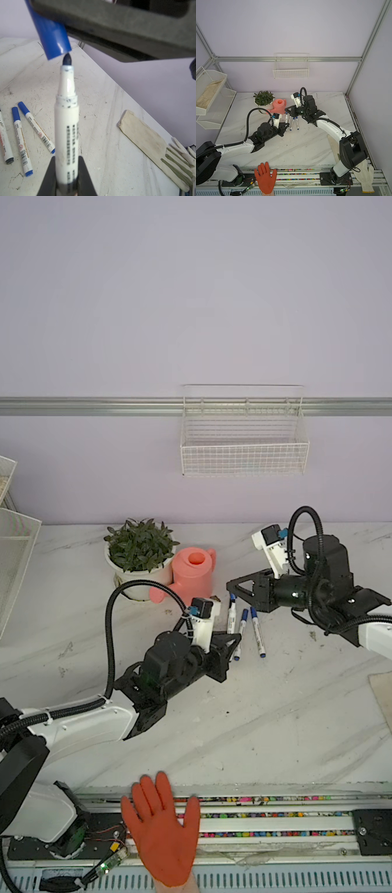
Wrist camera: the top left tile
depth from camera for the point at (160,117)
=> approx. 64.6 centimeters
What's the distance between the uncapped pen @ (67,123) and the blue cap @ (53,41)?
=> approx. 3.8 centimeters
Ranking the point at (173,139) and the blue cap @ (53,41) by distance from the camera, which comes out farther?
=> the point at (173,139)
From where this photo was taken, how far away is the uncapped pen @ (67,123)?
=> approx. 5.7 centimeters
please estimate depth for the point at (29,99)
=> approx. 28.3 centimeters
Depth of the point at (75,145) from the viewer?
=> approx. 6.2 centimeters
